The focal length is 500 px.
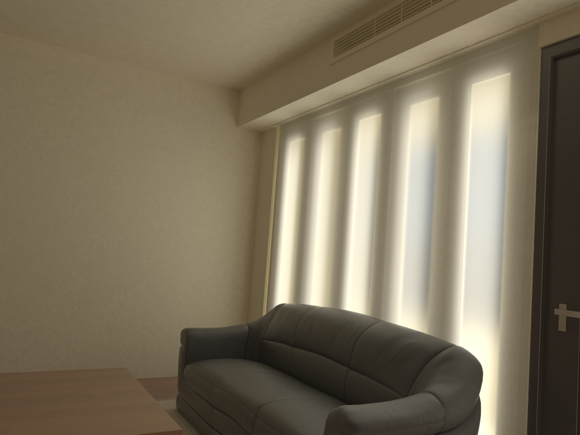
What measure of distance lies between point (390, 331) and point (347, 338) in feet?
1.02

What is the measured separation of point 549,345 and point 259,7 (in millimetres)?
2795

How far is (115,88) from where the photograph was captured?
477 centimetres

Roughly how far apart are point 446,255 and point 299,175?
1946 millimetres

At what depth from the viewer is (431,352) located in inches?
106

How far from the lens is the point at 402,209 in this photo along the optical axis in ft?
11.2

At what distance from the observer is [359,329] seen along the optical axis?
314 cm

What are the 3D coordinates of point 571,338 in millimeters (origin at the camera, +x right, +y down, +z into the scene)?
(1334, 573, 2379)

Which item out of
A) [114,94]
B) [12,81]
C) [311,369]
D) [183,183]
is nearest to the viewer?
[311,369]

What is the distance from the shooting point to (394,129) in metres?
3.58

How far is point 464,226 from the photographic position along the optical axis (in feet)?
9.68

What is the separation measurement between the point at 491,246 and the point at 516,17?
47.7 inches

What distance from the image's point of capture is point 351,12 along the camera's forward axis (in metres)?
3.51

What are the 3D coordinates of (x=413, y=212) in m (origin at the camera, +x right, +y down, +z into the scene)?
(0.82, -0.03, 3.33)

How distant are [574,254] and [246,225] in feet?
11.5

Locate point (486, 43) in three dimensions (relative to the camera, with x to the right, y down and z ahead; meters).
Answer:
(1.15, -1.01, 2.92)

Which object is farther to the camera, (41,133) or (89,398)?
(41,133)

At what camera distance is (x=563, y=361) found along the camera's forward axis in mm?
2404

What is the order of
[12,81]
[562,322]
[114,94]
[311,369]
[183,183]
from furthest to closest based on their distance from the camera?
[183,183] > [114,94] > [12,81] > [311,369] > [562,322]

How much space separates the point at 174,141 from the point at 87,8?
156 cm

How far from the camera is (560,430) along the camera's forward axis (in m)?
2.38

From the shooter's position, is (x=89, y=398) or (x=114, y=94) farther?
(x=114, y=94)

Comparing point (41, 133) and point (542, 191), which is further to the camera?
point (41, 133)
